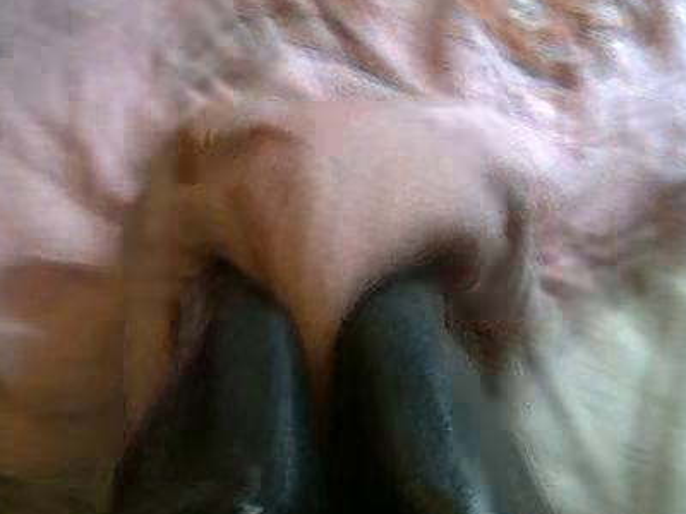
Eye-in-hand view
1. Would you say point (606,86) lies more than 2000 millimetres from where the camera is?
No
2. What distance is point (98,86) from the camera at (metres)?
Roughly 0.556 metres.
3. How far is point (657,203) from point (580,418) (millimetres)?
Somewhere around 206 millimetres.
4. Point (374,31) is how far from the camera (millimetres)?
Depth: 651 millimetres.
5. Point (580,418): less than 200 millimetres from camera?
No
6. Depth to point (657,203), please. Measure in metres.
Estimated at 0.549 metres.
